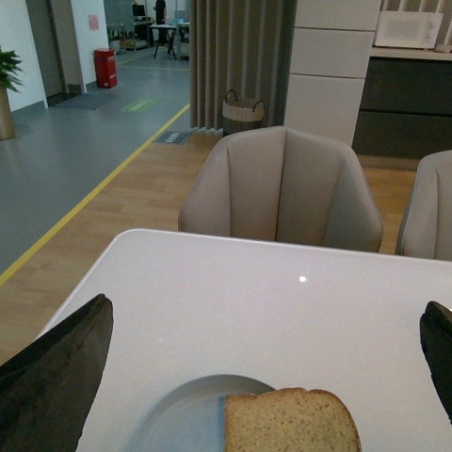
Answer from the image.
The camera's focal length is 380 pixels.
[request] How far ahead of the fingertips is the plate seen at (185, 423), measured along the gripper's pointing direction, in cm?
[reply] 19 cm.
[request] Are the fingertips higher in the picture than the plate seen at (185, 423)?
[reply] Yes.
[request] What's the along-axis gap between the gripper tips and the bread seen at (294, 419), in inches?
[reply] 6 in.
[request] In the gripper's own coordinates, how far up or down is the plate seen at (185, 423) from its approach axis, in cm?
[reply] 34 cm down.
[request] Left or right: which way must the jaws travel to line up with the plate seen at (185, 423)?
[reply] Left.
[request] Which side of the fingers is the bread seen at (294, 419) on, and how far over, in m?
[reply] 0.06 m right.
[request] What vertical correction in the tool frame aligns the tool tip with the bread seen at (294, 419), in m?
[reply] 0.30 m down.
